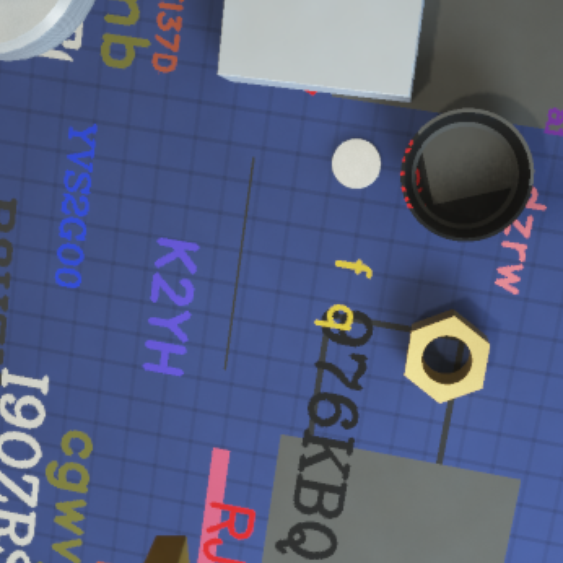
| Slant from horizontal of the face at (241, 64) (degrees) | 0° |
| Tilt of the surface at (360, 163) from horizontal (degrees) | 0° |
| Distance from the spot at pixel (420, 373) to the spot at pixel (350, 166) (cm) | 9 cm |
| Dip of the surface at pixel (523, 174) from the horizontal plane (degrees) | 76° |
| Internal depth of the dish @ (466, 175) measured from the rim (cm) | 2 cm |
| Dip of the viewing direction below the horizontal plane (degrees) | 76° |
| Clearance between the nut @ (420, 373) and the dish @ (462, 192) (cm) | 3 cm |
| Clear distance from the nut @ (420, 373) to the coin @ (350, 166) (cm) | 6 cm |
